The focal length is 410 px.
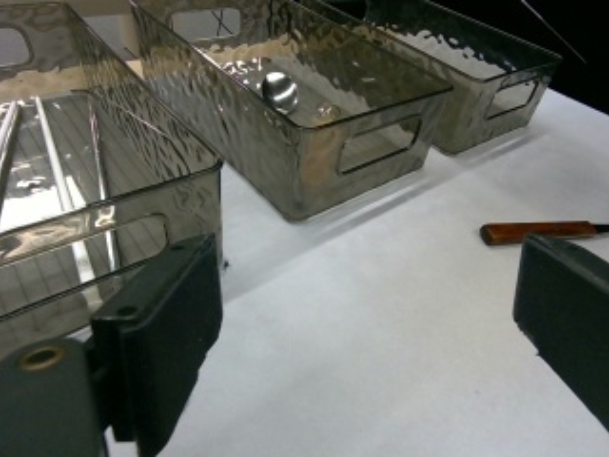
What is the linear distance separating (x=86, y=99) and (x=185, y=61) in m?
0.114

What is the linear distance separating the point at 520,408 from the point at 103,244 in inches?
10.08

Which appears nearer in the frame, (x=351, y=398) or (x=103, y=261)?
(x=351, y=398)

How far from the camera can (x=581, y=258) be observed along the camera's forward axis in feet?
0.258

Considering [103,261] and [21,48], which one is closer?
[103,261]

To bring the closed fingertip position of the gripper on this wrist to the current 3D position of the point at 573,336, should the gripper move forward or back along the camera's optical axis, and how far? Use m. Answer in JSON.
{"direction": "back", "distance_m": 0.035}

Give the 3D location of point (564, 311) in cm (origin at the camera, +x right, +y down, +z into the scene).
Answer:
(5.3, 1.7, 7.9)

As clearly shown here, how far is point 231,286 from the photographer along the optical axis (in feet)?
0.823

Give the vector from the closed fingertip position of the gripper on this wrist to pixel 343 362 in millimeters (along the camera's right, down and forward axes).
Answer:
(3, 64, 107)

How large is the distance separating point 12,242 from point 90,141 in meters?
0.195

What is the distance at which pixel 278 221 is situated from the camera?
0.295 metres

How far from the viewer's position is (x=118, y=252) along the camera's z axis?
10.09 inches

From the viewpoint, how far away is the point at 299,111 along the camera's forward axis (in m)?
0.414

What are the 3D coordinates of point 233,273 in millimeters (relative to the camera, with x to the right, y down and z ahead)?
(-43, 27, 258)

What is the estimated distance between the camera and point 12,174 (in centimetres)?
30.2

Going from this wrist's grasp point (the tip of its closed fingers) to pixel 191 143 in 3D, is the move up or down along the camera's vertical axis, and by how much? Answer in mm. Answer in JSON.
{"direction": "up", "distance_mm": 55}

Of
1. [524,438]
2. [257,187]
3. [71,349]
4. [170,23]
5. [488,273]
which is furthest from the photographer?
[170,23]

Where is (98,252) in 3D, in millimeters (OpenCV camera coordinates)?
(-123, 14, 256)

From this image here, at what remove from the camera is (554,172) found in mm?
384

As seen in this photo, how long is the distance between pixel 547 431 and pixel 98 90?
1.342 ft

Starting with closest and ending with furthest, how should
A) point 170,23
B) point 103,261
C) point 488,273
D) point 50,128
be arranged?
point 103,261
point 488,273
point 50,128
point 170,23

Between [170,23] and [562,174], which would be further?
[170,23]

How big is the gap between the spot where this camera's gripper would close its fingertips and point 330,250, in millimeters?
168

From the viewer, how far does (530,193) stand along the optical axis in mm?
352

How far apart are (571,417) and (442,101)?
22.8cm

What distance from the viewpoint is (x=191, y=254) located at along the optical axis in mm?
87

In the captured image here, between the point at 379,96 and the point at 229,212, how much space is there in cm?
18.4
